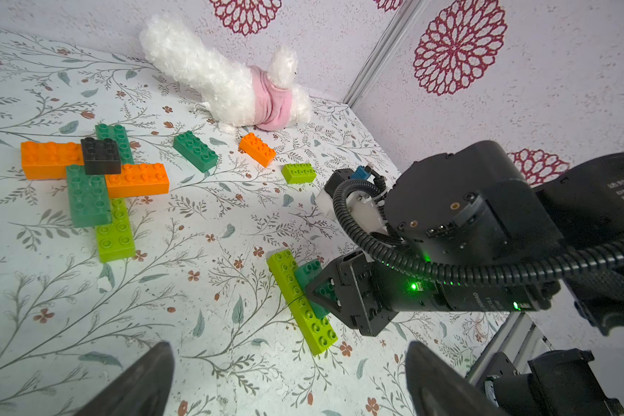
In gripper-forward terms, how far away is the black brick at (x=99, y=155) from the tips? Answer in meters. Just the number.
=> 0.201
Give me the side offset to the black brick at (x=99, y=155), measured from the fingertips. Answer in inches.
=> 8.2 to the left
